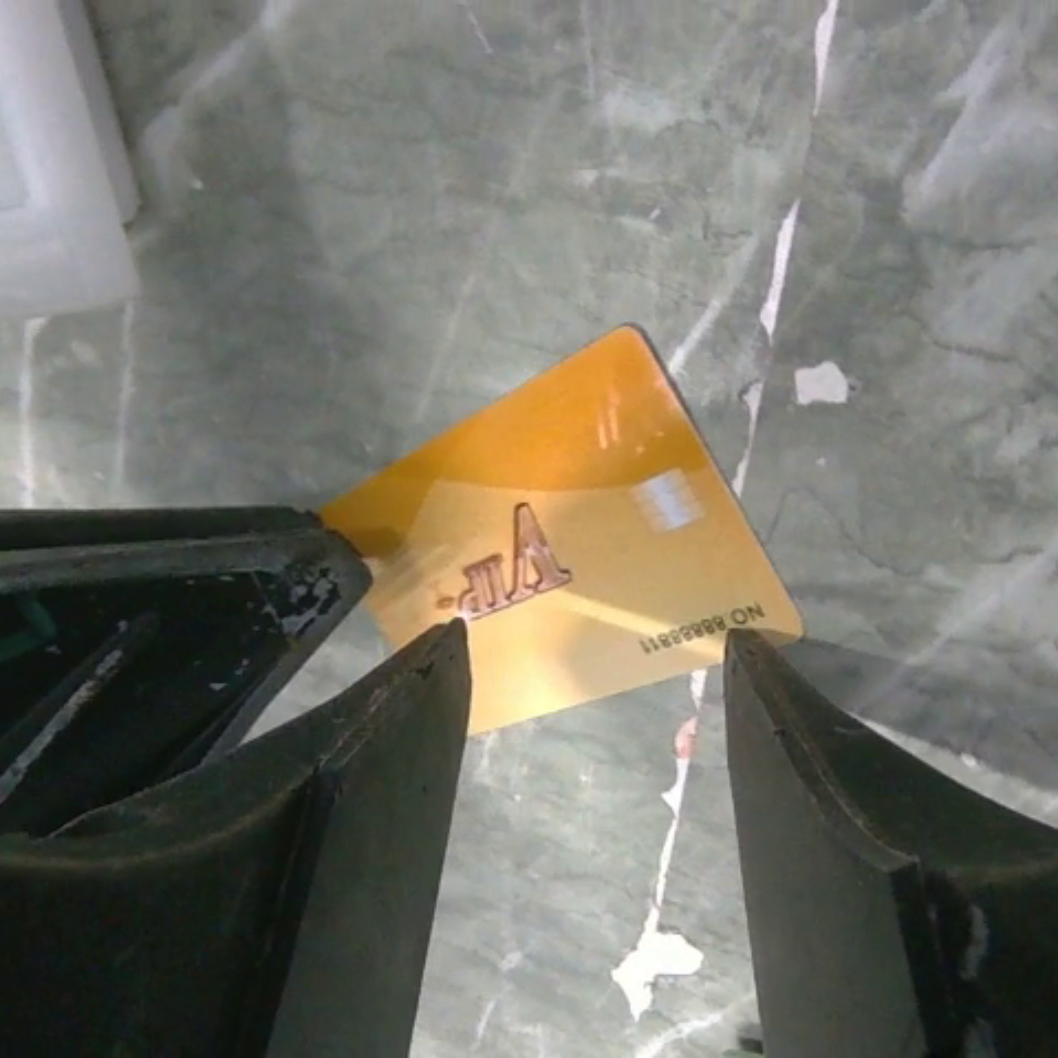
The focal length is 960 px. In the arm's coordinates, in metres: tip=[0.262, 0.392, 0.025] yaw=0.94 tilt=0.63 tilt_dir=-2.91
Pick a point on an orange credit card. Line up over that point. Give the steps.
Orange credit card: at (552, 527)
Spot straight below the gripper: (632, 606)
Gap right in the picture ~ -0.015 m
Gap up in the picture ~ 0.011 m
Picture right, in the arm's axes = (cos(yaw), sin(yaw)) = (cos(0.94), sin(0.94)) = (0.590, 0.808)
Picture up, in the arm's axes = (-sin(yaw), cos(yaw)) = (-0.808, 0.590)
Move = gap right * picture right + gap up * picture up = -0.015 * (0.590, 0.808) + 0.011 * (-0.808, 0.590) = (-0.018, -0.006) m
Goal = tip + move = (0.262, 0.392) + (-0.018, -0.006) = (0.244, 0.386) m
Length of the move = sqrt((-0.018)**2 + (-0.006)**2) = 0.019 m
Lined up before the move (within 0.02 m)? 0.019 < 0.02, so yes
